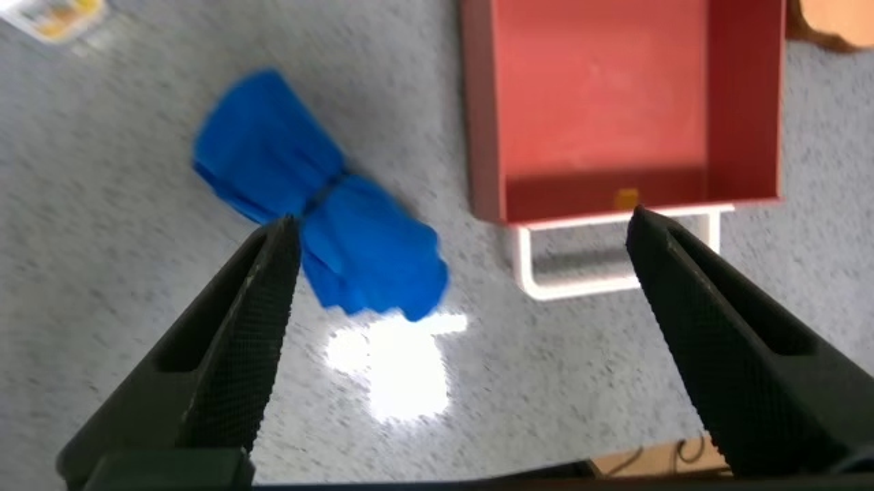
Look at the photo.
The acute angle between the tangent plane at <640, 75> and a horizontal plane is 2 deg.
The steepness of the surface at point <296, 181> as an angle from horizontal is 7 deg.
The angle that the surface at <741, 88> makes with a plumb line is 1 deg.
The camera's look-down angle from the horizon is 76 deg.
